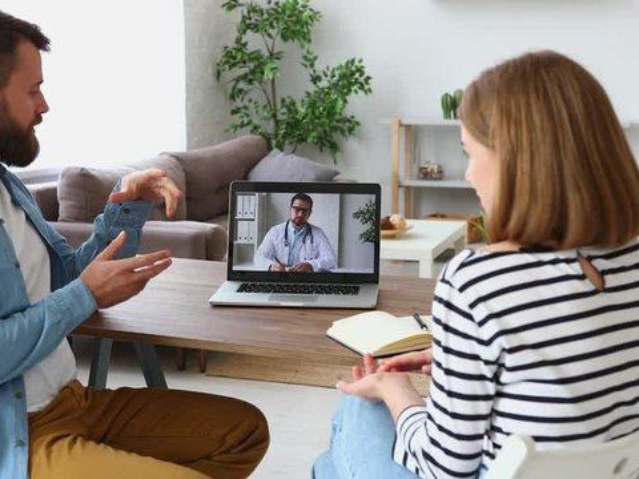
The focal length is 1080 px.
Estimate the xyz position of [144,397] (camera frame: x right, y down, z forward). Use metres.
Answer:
(-0.35, 0.32, 2.17)

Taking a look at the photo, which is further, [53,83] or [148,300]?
[53,83]

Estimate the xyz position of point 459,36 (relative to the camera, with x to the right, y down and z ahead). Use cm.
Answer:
(83, -119, 637)

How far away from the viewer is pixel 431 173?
21.0ft

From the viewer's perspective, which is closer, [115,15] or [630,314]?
[630,314]

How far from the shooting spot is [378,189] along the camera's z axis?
2.39m

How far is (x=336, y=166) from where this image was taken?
267 inches

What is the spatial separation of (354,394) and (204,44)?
15.2 ft

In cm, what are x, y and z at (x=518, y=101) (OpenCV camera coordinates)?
(26, -18, 139)

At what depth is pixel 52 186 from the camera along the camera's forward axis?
171 inches

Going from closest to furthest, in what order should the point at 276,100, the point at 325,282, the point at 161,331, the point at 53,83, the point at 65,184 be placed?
the point at 161,331 < the point at 325,282 < the point at 65,184 < the point at 53,83 < the point at 276,100

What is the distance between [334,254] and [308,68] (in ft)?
14.5

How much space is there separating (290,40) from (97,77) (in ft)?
5.23

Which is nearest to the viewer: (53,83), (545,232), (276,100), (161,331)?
(545,232)

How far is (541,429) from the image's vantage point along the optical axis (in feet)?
4.56

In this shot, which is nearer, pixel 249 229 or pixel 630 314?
pixel 630 314

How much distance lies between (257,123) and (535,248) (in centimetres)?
540

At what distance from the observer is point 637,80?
20.0 feet

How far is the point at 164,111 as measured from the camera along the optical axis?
5.67 meters

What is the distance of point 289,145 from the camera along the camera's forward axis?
6.62 metres

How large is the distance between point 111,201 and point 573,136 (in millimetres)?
1190

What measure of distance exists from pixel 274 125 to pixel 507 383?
5.19 meters

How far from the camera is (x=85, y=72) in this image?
5.04m
